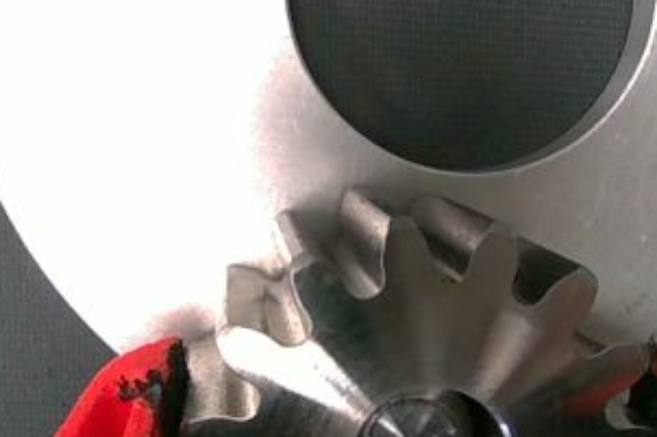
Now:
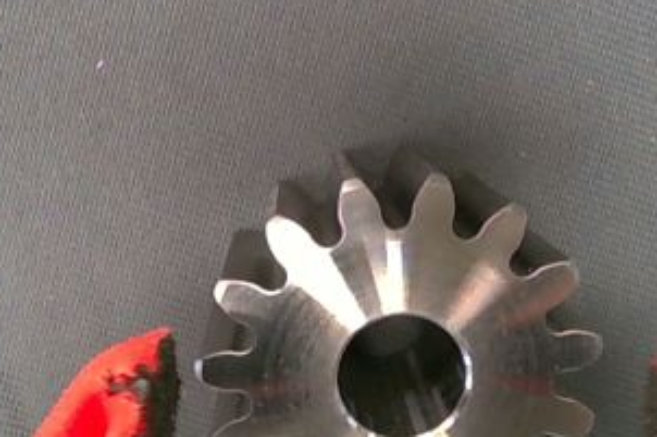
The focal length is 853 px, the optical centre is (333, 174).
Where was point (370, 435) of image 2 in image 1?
moved
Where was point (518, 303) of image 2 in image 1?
moved
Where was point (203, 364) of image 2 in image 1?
on the gripper
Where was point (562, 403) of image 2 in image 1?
on the gripper
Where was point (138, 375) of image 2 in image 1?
on the gripper
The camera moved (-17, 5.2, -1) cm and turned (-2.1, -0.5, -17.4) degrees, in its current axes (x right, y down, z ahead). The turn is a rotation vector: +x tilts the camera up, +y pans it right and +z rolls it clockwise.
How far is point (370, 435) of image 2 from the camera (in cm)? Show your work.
Match in image 1: it moved, so can't triangulate
Estimated depth: about 9.6 cm
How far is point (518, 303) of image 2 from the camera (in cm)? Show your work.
Match in image 1: it moved, so can't triangulate
Estimated depth: about 9.4 cm
